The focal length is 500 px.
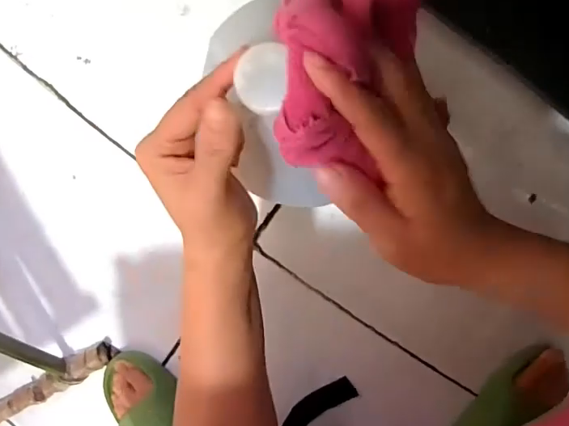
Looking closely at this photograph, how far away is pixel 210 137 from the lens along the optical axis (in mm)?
252

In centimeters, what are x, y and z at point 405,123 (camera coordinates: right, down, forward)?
(6.2, -4.6, 25.0)

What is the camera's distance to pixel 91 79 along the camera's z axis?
21.62 inches

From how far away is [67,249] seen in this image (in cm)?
59.4

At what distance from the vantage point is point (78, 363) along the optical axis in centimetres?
59.9

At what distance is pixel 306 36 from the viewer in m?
0.237

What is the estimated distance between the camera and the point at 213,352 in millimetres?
318

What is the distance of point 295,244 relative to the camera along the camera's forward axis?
0.562 metres

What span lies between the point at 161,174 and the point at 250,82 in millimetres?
78

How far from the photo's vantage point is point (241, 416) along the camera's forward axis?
327 millimetres

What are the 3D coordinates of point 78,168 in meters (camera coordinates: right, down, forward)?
(-0.253, -0.051, 0.576)

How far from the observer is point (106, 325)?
608 millimetres

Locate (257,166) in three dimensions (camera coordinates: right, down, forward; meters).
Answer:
(-0.019, -0.032, 0.345)
